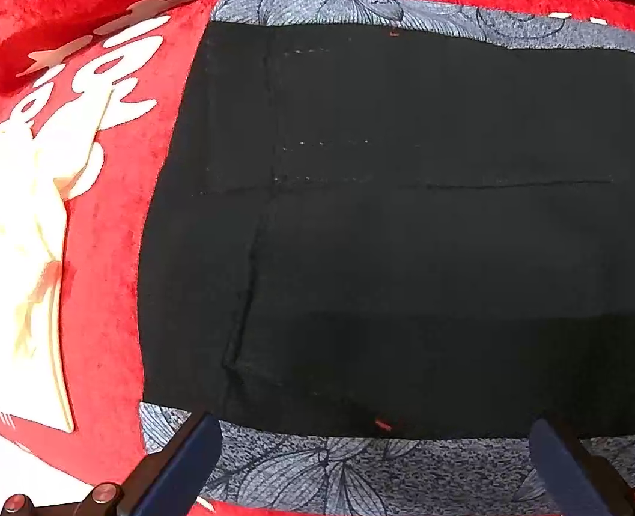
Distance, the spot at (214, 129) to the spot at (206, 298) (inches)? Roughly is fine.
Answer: 4 inches
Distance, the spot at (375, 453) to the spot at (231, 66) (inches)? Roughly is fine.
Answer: 9 inches
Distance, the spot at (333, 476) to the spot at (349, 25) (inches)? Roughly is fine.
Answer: 10 inches
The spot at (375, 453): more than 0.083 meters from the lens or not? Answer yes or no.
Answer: Yes
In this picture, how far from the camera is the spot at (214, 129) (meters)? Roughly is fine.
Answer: 0.20 meters
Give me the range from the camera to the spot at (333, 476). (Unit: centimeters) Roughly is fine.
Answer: 15 centimeters
